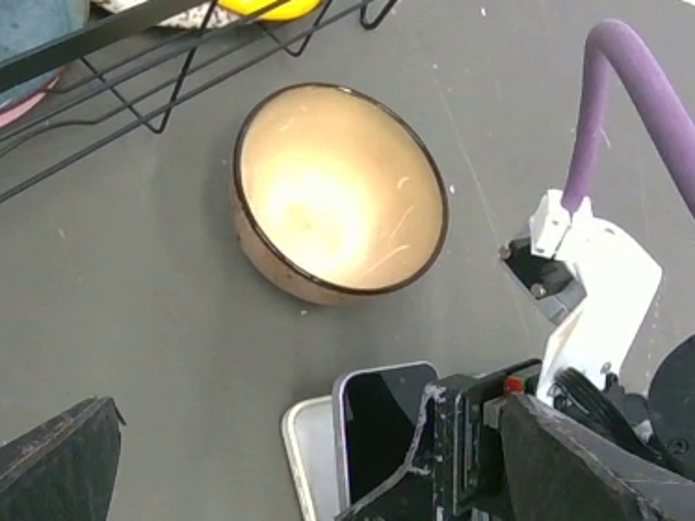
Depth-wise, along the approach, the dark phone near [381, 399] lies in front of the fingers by 138 mm.
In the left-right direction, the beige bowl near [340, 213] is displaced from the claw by 20 mm right.
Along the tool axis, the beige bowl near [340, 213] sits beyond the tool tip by 261 mm.
